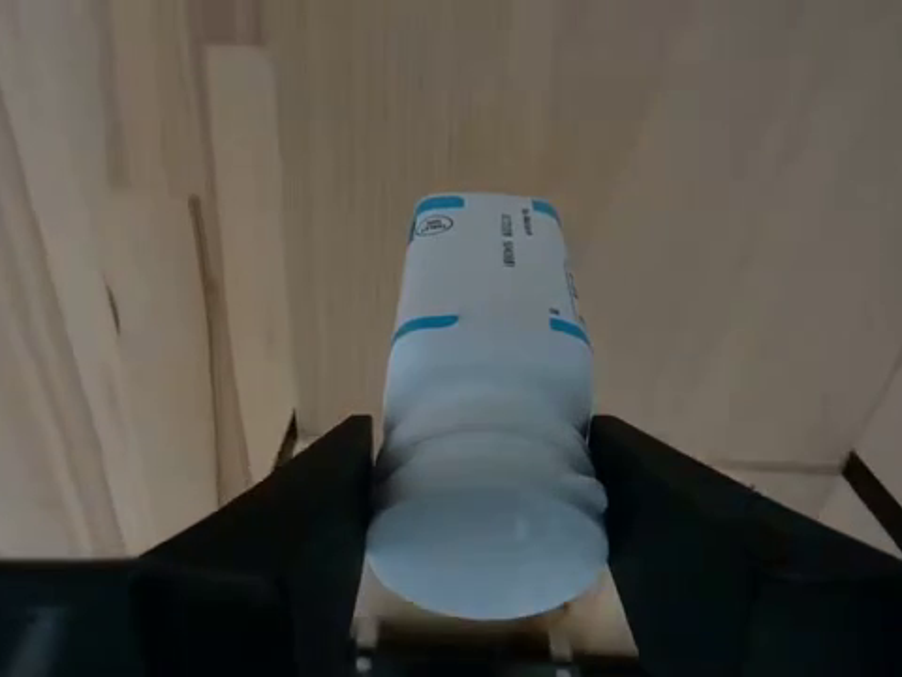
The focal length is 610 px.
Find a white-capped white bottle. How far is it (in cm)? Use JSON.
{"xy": [489, 544], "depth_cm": 9.1}
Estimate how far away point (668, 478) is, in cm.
7.9
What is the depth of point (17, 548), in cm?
31.7
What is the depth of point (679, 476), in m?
0.080
